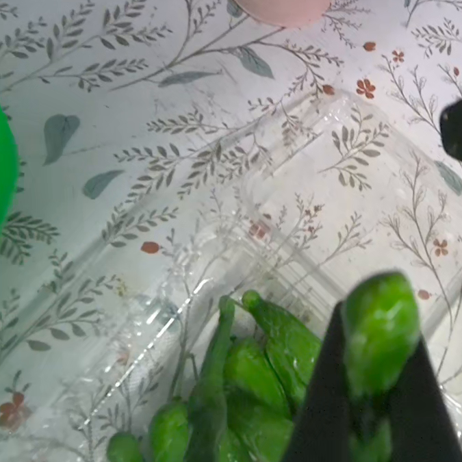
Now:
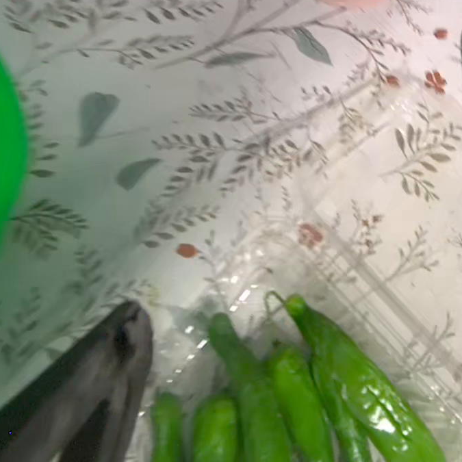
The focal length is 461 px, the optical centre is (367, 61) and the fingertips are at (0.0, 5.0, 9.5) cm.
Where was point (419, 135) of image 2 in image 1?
[353, 135]
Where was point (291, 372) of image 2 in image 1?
[250, 358]
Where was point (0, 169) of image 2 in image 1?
out of view
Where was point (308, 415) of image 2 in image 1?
[268, 390]
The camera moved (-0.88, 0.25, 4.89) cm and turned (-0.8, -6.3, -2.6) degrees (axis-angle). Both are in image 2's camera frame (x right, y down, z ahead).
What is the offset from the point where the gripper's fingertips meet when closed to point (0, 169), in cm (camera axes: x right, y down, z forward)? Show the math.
In image 1: out of view, so can't triangulate
Estimated depth ≈ 14.8 cm
Right of the camera ≈ -11.8 cm
Down from the camera ≈ 3.3 cm
Offset = (right, down, depth) - fingertips = (-11.8, 3.3, 14.8) - (0.0, 5.0, 9.5) = (-11.8, -1.7, 5.3) cm
Between the fingers? no
